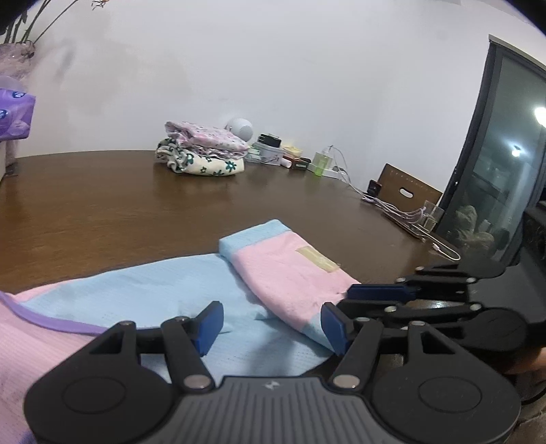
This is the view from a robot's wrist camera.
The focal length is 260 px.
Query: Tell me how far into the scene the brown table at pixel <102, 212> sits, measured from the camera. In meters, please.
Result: Maybe 0.259 m.
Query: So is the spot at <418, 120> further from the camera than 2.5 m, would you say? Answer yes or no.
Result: no
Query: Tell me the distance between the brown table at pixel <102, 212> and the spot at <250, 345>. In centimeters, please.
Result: Estimated: 24.1 cm.
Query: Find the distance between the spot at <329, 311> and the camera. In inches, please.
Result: The depth is 5.3 in.
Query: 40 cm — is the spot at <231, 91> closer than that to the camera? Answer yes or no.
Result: no
